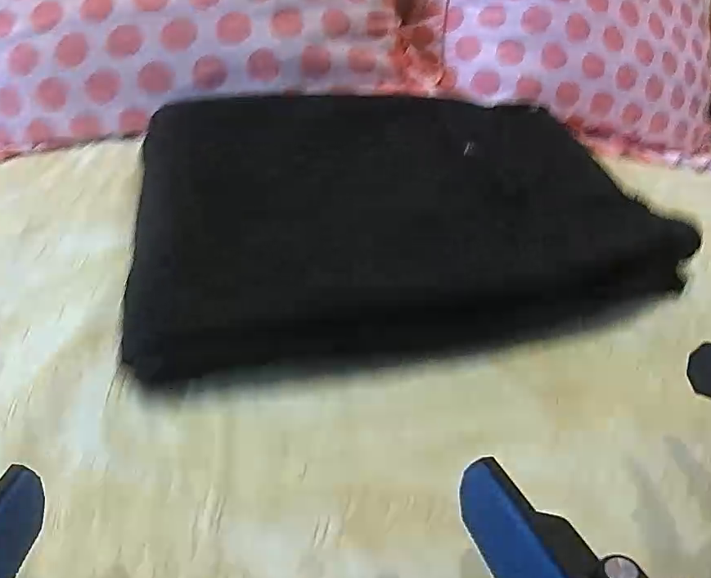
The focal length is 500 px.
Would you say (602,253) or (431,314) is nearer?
(431,314)

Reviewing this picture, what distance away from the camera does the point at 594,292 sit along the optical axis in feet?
0.724

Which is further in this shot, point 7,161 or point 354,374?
point 7,161

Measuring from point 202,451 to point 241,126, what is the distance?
0.204 metres

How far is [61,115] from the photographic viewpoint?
346 mm

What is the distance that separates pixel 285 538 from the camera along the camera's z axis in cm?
13.6

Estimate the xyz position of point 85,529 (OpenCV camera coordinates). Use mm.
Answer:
(-80, 74, 126)

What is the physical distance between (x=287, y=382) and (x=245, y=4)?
1.045 ft

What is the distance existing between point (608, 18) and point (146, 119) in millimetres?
449

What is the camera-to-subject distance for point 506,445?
17.2 cm

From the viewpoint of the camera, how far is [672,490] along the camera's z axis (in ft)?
0.524

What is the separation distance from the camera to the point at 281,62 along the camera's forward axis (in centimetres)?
37.8

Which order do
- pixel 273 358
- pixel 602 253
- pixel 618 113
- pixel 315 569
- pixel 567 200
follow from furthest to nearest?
pixel 618 113, pixel 567 200, pixel 602 253, pixel 273 358, pixel 315 569

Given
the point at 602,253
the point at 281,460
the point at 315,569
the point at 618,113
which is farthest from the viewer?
the point at 618,113

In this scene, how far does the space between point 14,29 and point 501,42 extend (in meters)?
0.431

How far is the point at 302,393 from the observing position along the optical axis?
7.18 inches

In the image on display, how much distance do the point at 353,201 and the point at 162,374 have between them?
133 millimetres

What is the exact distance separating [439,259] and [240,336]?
0.286 ft

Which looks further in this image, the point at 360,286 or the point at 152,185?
the point at 152,185

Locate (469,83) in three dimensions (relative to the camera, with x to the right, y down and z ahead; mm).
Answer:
(116, -196, 455)

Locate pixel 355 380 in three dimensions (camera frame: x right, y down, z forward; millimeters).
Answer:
(0, 34, 191)

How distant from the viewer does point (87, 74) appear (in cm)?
33.6

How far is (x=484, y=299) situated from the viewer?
0.650ft
